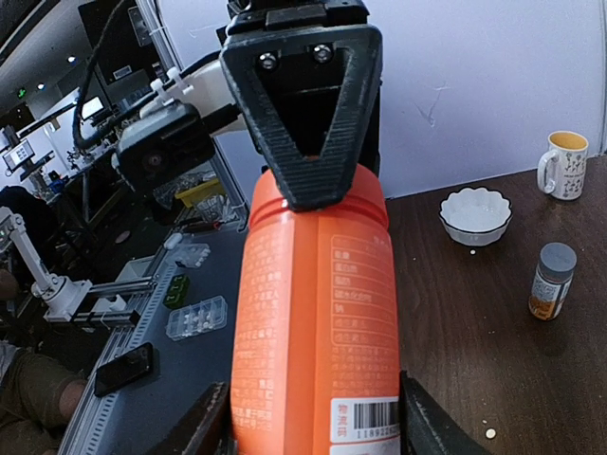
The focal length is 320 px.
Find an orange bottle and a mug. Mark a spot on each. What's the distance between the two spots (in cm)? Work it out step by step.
Orange bottle: pixel (317, 359), depth: about 7.1 cm
Mug: pixel (561, 168), depth: about 47.7 cm
Difference across the image: about 50.5 cm
Depth difference = 47.7 - 7.1 = 40.6 cm
Distance = sqrt(difference across the image^2 + depth difference^2) = sqrt(50.5^2 + 40.6^2) = 64.8 cm
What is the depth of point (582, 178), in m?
0.473
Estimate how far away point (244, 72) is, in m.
0.106
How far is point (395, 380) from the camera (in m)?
0.078
